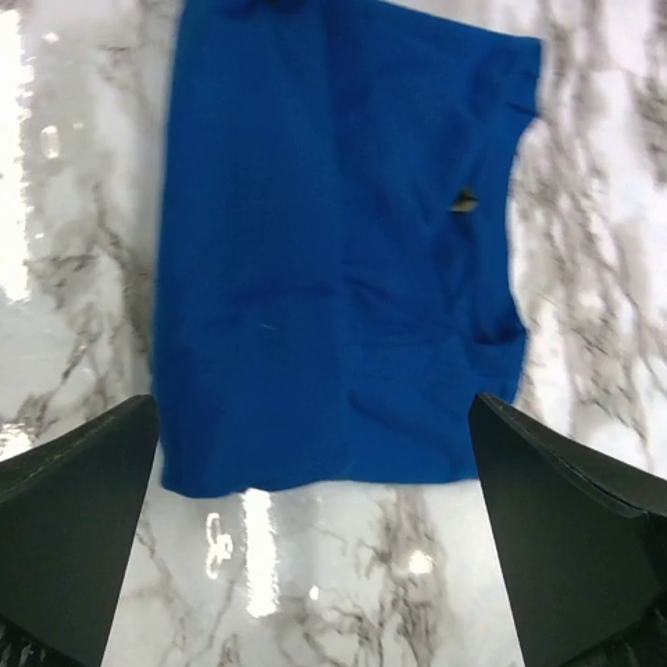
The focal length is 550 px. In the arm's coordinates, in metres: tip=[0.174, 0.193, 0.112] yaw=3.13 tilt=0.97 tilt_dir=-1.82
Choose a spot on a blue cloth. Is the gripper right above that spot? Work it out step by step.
Blue cloth: pixel (335, 311)
Where the gripper would land: (252, 395)
Error right in the picture ≈ 0.039 m
Error up in the picture ≈ 0.037 m
Picture right, in the arm's axes = (cos(yaw), sin(yaw)) = (cos(3.13), sin(3.13)) = (-1.000, 0.012)
Picture up, in the arm's axes = (-sin(yaw), cos(yaw)) = (-0.012, -1.000)
Move = error right × picture right + error up × picture up = 0.039 × (-1.000, 0.012) + 0.037 × (-0.012, -1.000) = (-0.039, -0.037) m
Goal = tip + move = (0.174, 0.193) + (-0.039, -0.037) = (0.135, 0.156) m
Length of the move = √((-0.039)² + (-0.037)²) = 0.054 m
Lined up (within 0.02 m)? 0.054 ≥ 0.02, so no
